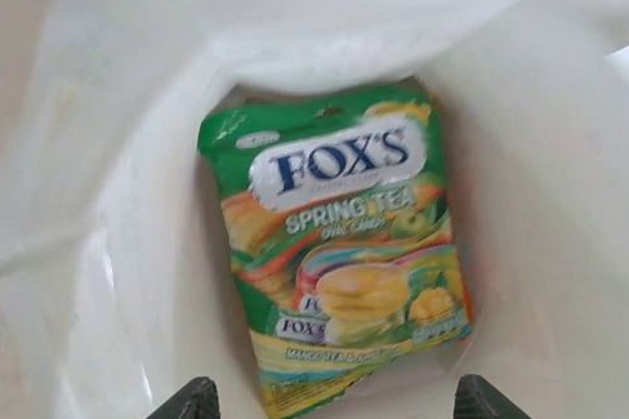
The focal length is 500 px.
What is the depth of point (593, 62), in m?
0.16
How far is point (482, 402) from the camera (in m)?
0.08
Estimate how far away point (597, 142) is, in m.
0.18
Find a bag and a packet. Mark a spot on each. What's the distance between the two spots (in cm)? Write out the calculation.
Bag: pixel (597, 169), depth: about 18.3 cm
Packet: pixel (333, 179), depth: about 27.2 cm
Difference in the image plane: about 9.6 cm
Depth difference = 27.2 - 18.3 = 8.9 cm
Distance = sqrt(difference in the image plane^2 + depth difference^2) = sqrt(9.6^2 + 8.9^2) = 13.1 cm
